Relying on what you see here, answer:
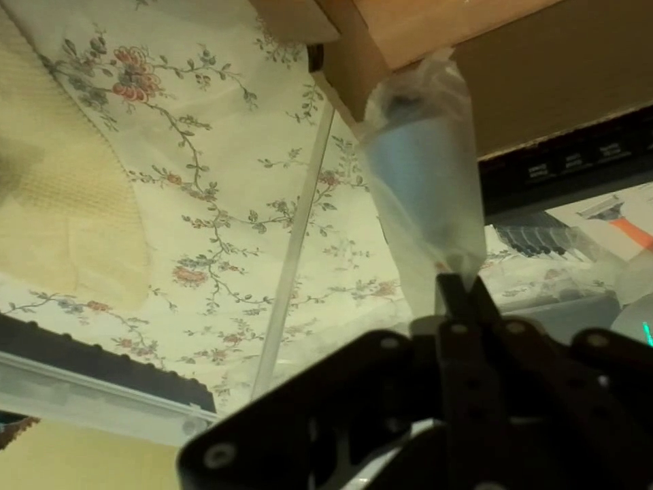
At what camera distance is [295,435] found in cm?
9.2

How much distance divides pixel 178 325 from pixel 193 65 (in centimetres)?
40.1

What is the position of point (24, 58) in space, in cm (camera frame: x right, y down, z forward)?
(-19.8, -12.3, 35.1)

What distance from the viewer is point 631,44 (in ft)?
0.865

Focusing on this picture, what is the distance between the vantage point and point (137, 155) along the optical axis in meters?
0.429

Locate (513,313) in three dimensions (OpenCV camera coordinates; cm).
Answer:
(25.0, 9.2, 64.8)

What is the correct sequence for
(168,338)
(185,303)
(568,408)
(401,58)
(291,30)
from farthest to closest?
(168,338)
(185,303)
(401,58)
(291,30)
(568,408)

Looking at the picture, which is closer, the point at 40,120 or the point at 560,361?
the point at 560,361

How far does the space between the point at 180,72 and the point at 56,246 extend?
0.796 feet

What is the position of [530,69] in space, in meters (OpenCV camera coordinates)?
(0.123, -0.106, 0.292)

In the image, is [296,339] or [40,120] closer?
[40,120]

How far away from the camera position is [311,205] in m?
0.477

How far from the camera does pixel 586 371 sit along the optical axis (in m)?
0.098

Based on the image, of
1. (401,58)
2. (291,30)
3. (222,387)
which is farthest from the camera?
(222,387)

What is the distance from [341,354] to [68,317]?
0.612 m

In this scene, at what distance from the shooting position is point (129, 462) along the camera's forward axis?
0.941 metres

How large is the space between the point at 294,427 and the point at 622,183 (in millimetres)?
240

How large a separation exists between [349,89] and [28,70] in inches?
9.14

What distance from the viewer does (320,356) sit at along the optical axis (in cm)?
76.1

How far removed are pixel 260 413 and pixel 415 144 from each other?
0.339ft

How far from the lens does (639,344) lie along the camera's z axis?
11.3cm

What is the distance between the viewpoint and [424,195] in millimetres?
165
